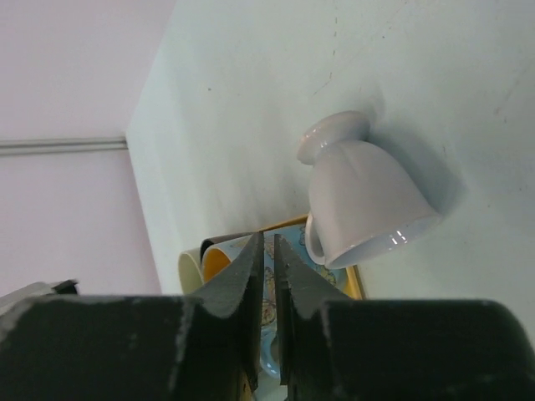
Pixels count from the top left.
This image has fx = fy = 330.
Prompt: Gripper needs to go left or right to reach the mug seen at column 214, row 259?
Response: It's left for the mug seen at column 214, row 259.

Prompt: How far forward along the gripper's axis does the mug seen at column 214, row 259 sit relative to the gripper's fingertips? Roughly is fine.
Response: Looks like 67mm.

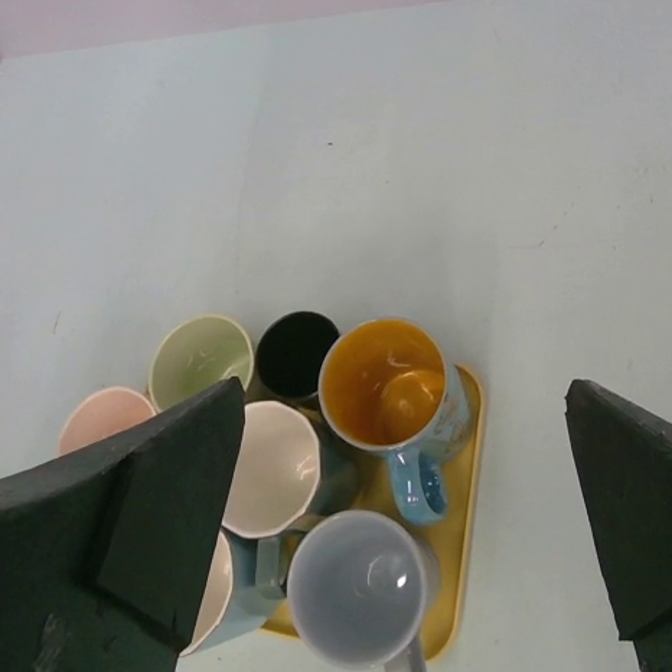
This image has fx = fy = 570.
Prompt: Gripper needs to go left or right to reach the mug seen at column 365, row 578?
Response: It's left for the mug seen at column 365, row 578.

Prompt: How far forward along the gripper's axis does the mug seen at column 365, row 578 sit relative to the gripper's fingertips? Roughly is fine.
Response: Looks like 25mm.

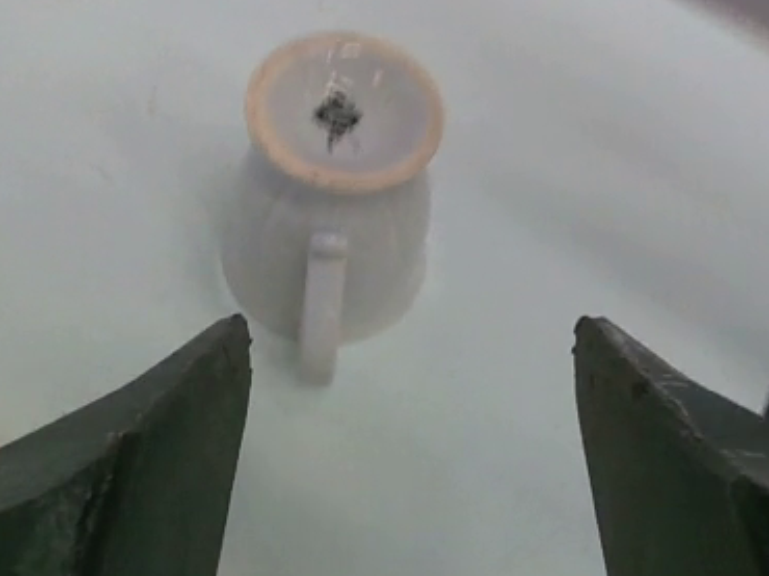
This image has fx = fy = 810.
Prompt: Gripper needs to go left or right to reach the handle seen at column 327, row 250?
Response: It's left for the handle seen at column 327, row 250.

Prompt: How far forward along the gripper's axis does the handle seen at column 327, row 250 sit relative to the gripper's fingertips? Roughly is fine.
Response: Looks like 92mm.

